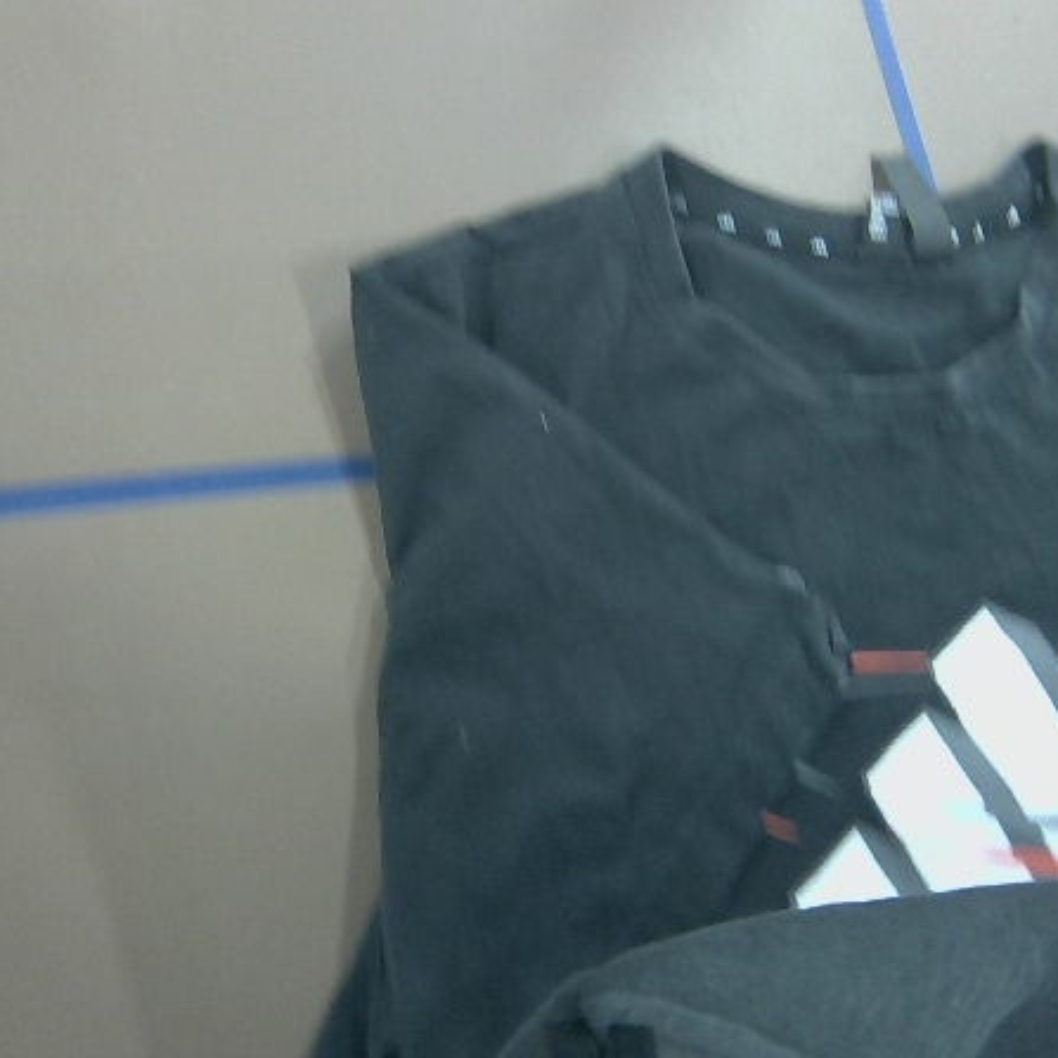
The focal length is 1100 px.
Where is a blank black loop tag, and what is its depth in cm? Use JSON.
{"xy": [933, 240], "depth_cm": 47.0}
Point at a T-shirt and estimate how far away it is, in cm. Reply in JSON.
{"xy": [706, 441], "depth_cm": 42.2}
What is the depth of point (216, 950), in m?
0.344
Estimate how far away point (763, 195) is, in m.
0.459
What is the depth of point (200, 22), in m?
0.430
